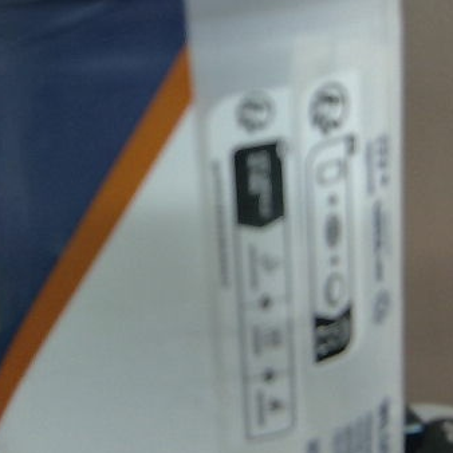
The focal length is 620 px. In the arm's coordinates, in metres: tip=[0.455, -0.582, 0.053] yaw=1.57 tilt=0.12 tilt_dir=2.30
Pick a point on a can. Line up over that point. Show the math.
Can: at (164, 55)
Where the gripper would land: (159, 302)
Offset right in the image ~ -0.013 m
Offset up in the image ~ 0.071 m
Image right, in the arm's axes = (cos(yaw), sin(yaw)) = (cos(1.57), sin(1.57)) = (0.001, 1.000)
Image up, in the arm's axes = (-sin(yaw), cos(yaw)) = (-1.000, 0.001)
Move = offset right * image right + offset up * image up = -0.013 * (0.001, 1.000) + 0.071 * (-1.000, 0.001) = (-0.071, -0.013) m
Goal = tip + move = (0.455, -0.582) + (-0.071, -0.013) = (0.384, -0.595) m
Distance to move = sqrt((-0.071)**2 + (-0.013)**2) = 0.072 m
Already lined up (within 0.02 m)? 0.072 >= 0.02, so no
